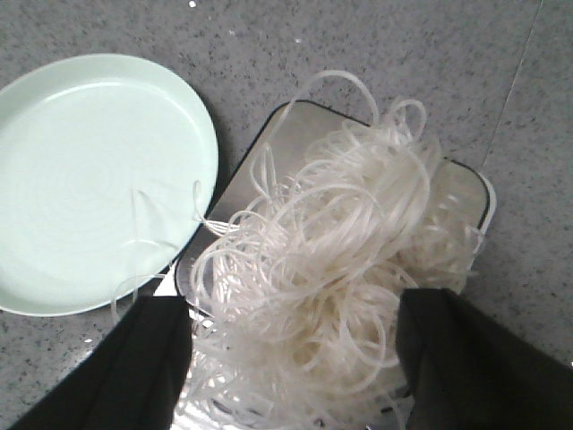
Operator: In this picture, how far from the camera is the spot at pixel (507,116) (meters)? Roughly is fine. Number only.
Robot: 0.31
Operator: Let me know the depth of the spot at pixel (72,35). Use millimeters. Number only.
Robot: 351
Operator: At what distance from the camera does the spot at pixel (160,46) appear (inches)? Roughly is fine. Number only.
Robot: 13
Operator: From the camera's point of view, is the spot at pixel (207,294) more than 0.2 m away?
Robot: yep
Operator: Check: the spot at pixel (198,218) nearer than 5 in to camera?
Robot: nope
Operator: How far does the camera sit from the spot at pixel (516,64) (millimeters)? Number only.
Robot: 322
